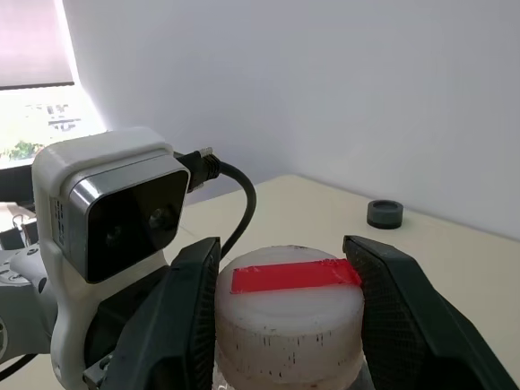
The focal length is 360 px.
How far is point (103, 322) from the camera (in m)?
0.153
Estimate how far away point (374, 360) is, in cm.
7.8
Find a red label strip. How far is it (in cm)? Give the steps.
Position in the image: (324, 273)
Edge pixels: (233, 279), (355, 271)
Size in the image = √((355 - 233)² + (279 - 271)²) = 122 px
Physical size ≈ 3.0 cm
Depth = focal length × physical size / size in the image = 360 × 3.0 / 122 = 8.9 cm
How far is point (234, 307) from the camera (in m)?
0.083
